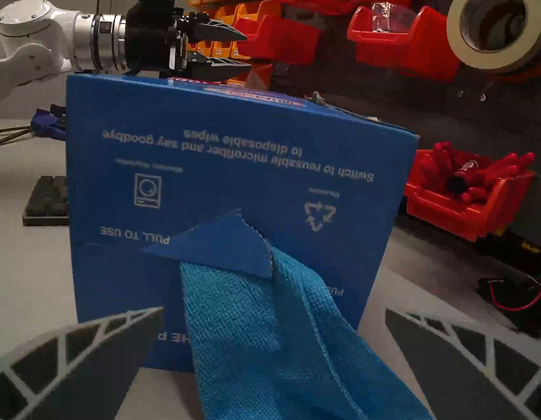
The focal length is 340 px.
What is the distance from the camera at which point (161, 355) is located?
0.707 feet

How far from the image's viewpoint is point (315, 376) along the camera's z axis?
0.167 metres

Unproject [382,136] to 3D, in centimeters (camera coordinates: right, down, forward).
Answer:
(5.8, -3.8, 17.1)

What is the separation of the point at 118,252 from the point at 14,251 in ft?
0.712

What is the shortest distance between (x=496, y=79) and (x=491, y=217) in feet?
0.795

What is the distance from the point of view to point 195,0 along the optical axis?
958 mm

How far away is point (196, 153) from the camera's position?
170 mm

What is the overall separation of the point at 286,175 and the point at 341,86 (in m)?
0.549

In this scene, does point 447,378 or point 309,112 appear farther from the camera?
point 309,112

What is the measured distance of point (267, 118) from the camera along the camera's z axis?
16.6cm

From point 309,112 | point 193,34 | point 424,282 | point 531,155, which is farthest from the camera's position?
point 193,34

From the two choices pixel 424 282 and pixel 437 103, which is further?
pixel 437 103

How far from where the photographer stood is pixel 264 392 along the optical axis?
192 mm

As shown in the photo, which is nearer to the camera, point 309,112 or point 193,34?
point 309,112

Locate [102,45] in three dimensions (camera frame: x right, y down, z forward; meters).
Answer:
(-0.219, -0.214, 0.415)

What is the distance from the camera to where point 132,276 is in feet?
0.631

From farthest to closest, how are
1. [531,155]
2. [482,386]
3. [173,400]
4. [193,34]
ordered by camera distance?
1. [193,34]
2. [531,155]
3. [173,400]
4. [482,386]

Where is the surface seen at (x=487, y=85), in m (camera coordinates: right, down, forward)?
(0.311, -0.181, 0.448)

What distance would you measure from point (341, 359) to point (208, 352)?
72 mm

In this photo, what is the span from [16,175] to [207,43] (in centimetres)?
63.2

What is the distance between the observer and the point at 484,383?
62 millimetres

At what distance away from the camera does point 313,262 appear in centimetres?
19.5

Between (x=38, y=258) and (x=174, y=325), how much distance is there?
0.203 metres
